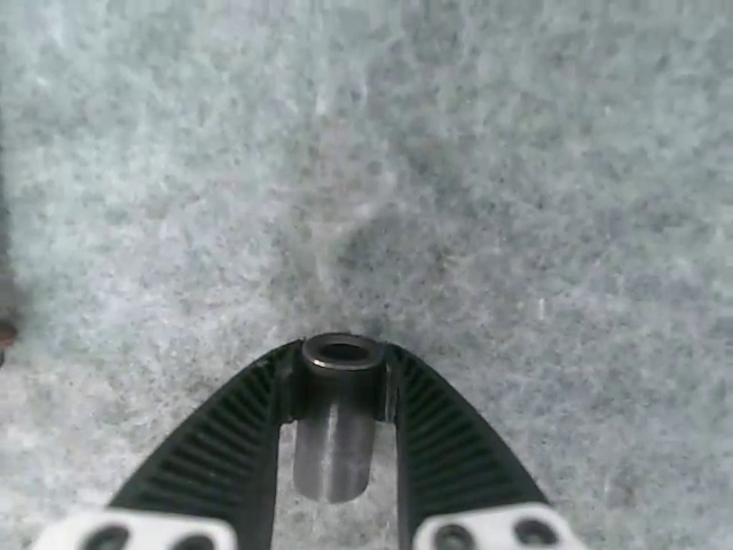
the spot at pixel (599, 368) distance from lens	126 millimeters.
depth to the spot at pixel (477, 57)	109 millimeters.
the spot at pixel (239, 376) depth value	108 millimeters.
